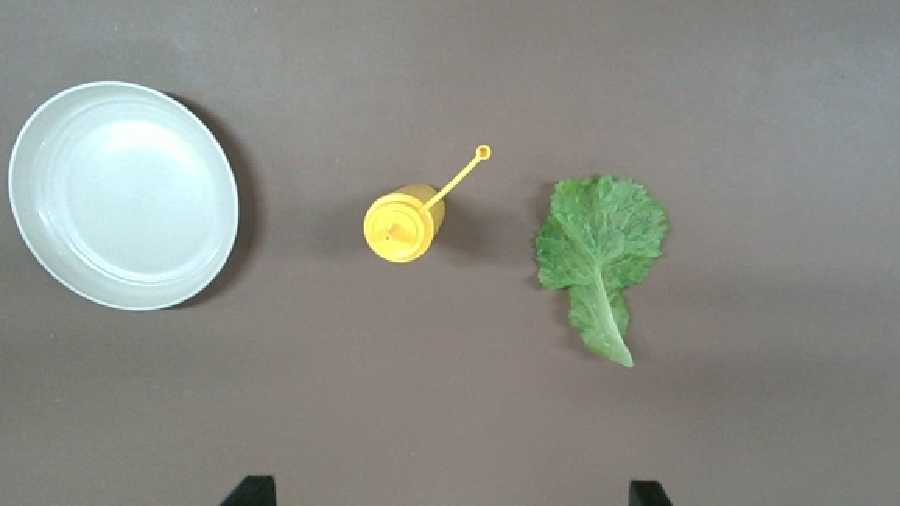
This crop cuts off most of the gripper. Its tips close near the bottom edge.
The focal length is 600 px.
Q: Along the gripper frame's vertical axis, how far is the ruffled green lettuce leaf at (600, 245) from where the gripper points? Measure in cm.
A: up by 4.3 cm
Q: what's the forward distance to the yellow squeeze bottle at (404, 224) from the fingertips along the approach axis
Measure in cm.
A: 24.4 cm
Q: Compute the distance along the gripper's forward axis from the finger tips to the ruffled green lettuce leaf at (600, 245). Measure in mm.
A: 377 mm
